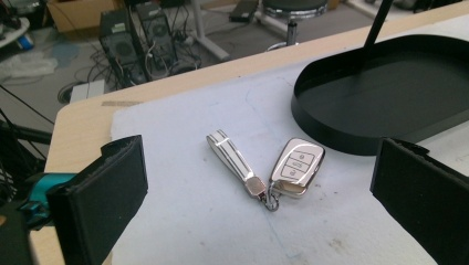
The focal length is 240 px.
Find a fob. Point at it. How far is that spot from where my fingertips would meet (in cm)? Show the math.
Where the fingertips would meet: at (255, 148), depth ≈ 11.4 cm
Fob: at (300, 159), depth ≈ 24.0 cm
Ahead = object depth − fingertip depth = 24.0 − 11.4 = 12.6 cm
Right of the fingertips ≈ 5.6 cm
Down from the fingertips ≈ 2.0 cm
Distance = √(ahead² + right² + down²) = √(12.6² + 5.6² + 2.0²) = 13.9 cm
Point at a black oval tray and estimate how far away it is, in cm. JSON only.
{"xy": [395, 95], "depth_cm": 32.1}
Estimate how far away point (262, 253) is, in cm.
19.7
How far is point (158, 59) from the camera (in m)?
1.61
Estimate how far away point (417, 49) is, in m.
0.38
